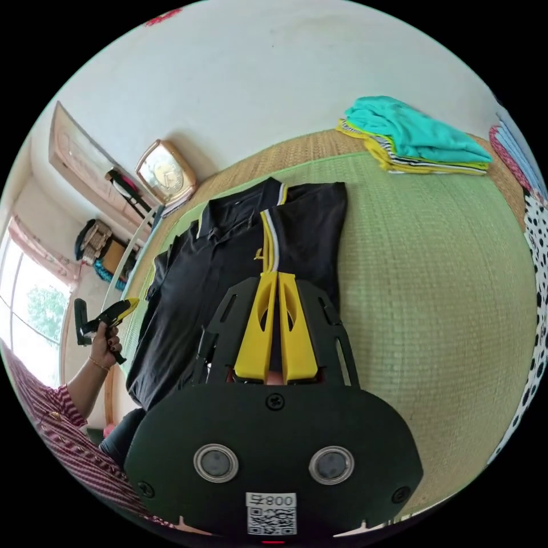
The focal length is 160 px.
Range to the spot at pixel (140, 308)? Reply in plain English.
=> By my estimate, the spot at pixel (140, 308) is 0.433 m from the camera.
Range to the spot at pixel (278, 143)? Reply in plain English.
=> By my estimate, the spot at pixel (278, 143) is 0.493 m from the camera.
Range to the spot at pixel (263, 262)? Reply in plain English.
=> By my estimate, the spot at pixel (263, 262) is 0.250 m from the camera.
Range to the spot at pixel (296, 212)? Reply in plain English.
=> By my estimate, the spot at pixel (296, 212) is 0.263 m from the camera.
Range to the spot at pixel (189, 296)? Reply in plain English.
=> By my estimate, the spot at pixel (189, 296) is 0.308 m from the camera.
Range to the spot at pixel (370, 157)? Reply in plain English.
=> By my estimate, the spot at pixel (370, 157) is 0.265 m from the camera.
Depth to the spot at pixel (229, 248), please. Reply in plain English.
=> The distance between the camera and the spot at pixel (229, 248) comes out to 0.306 m.
